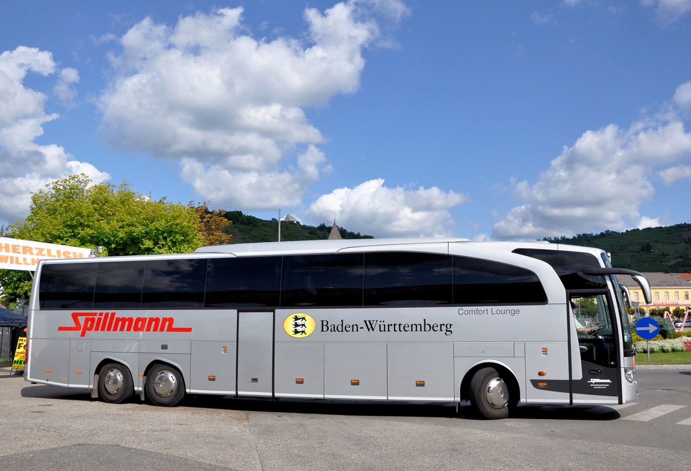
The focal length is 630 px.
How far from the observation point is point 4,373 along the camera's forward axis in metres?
23.7

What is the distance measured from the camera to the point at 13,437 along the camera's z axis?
9758 millimetres

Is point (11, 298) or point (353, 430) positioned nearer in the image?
point (353, 430)

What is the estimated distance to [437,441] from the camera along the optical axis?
389 inches

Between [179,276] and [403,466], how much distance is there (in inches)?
317

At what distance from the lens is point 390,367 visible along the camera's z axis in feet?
41.9

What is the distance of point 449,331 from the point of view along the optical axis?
1242cm

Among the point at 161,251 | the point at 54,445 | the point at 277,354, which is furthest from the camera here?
the point at 161,251

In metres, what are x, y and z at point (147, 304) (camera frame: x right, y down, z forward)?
(-4.60, 1.60, 14.62)

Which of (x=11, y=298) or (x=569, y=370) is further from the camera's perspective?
(x=11, y=298)

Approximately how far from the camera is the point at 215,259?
14.1m

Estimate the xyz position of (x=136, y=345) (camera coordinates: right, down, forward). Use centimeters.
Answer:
(-488, 259, 1476)

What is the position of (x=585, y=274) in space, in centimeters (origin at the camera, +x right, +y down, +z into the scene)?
(464, 76, 1218)

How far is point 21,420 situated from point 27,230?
36.9 m

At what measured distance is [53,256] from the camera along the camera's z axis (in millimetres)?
21328

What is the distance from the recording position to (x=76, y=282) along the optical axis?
1556 centimetres

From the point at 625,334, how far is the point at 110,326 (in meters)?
11.3

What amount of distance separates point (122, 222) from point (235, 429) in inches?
1217

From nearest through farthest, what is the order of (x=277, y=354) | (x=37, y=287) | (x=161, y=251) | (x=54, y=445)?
(x=54, y=445) < (x=277, y=354) < (x=37, y=287) < (x=161, y=251)

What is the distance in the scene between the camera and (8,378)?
862 inches

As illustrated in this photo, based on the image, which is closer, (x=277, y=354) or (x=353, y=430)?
(x=353, y=430)

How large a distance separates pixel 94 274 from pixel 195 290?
2.95 m

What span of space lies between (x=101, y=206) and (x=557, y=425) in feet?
124
